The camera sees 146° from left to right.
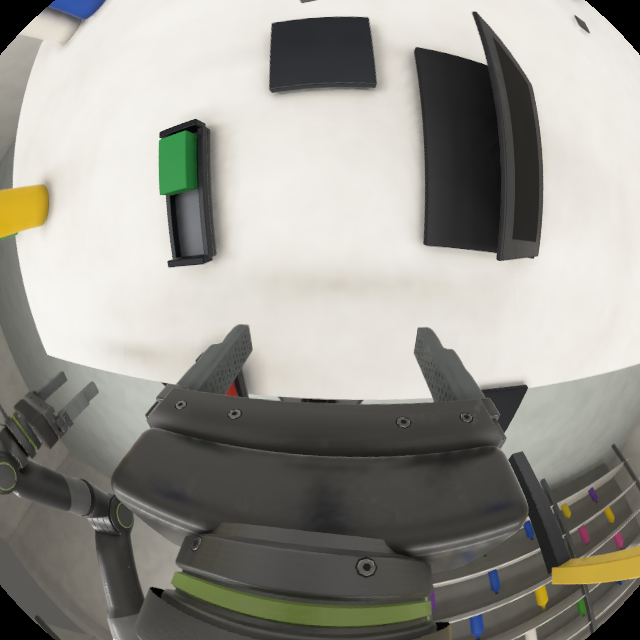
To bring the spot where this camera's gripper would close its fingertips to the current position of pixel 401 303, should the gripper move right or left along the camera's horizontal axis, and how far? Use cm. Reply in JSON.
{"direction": "right", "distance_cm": 10.2}

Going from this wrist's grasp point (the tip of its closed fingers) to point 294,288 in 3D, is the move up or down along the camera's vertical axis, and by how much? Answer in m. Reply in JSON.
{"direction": "up", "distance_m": 0.055}

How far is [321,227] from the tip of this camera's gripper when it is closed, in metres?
0.183

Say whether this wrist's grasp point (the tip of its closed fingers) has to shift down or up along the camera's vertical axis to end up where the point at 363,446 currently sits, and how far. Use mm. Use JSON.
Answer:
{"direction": "down", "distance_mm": 20}

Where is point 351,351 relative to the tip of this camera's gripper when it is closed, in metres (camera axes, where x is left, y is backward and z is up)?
(-0.038, -0.199, -0.033)

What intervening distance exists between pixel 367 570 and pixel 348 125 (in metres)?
0.349

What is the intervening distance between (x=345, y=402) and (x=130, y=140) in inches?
48.01

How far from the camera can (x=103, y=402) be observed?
1.902 metres

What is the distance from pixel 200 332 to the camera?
1.223 ft

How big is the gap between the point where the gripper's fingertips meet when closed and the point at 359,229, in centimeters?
18.3

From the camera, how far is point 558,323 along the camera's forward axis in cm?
30.8

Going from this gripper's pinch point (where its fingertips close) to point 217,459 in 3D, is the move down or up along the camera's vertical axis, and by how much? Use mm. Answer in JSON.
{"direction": "down", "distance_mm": 23}

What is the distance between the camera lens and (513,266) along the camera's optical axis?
0.284 metres

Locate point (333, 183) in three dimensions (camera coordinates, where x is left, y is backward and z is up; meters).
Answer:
(-0.016, -0.271, 0.164)

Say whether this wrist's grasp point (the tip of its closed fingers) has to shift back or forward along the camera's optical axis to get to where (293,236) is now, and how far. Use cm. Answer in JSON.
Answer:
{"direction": "forward", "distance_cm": 13.9}

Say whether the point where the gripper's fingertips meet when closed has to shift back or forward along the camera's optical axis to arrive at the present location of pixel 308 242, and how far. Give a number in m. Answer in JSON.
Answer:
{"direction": "forward", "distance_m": 0.141}

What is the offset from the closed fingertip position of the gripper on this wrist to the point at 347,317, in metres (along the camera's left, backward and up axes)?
(-0.030, -0.178, 0.016)

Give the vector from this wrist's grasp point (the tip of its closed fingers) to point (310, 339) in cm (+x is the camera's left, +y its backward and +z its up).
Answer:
(2.2, -19.6, -1.5)

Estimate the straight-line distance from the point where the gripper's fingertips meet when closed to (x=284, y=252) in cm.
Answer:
18.6

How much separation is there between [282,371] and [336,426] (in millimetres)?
332
